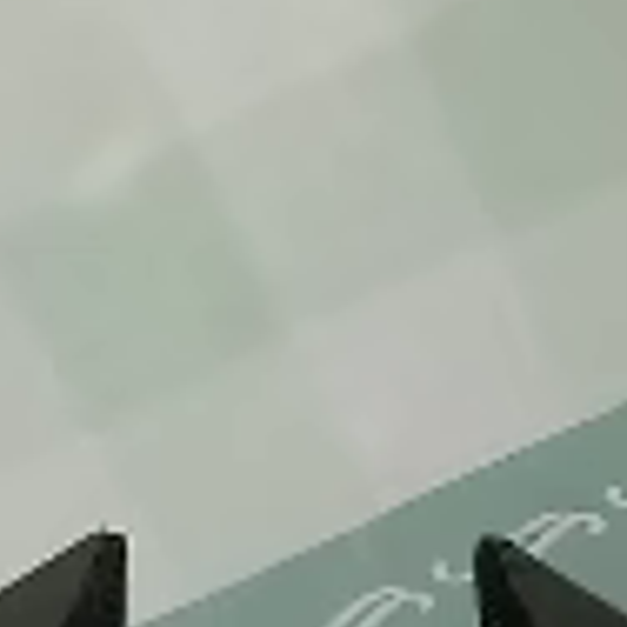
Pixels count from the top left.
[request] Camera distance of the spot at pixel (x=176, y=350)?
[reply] 27.9 centimeters
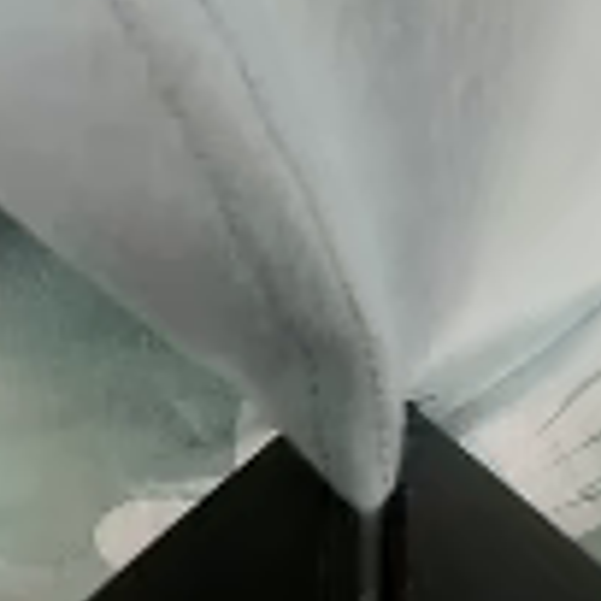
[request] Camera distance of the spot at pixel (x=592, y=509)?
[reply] 24.9 centimeters
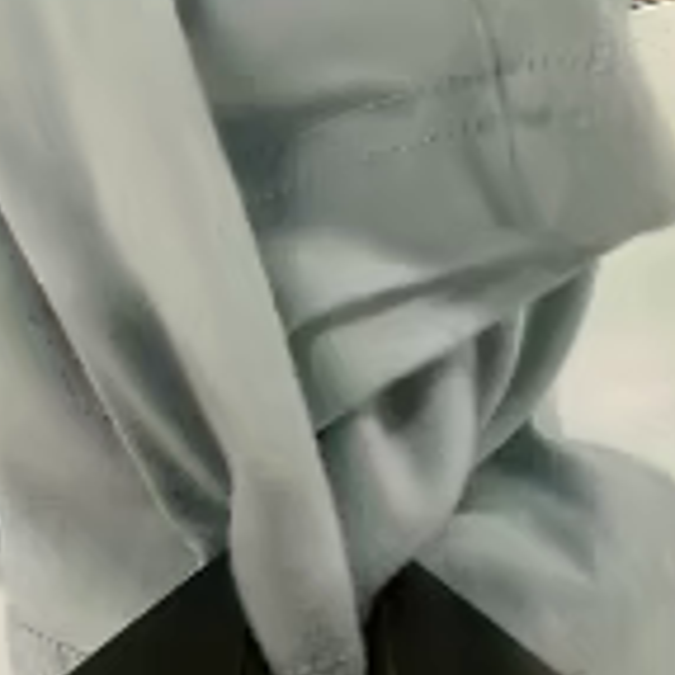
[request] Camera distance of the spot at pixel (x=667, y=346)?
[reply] 55.7 centimeters
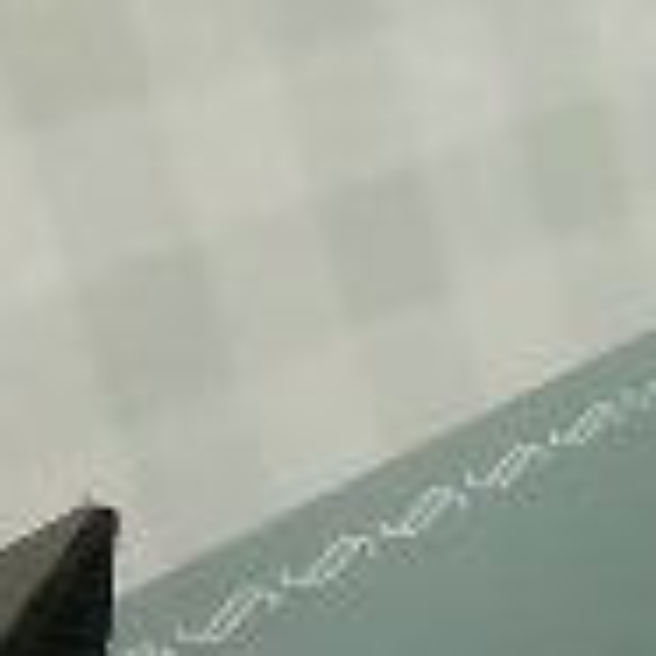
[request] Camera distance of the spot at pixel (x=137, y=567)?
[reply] 43.1 centimeters
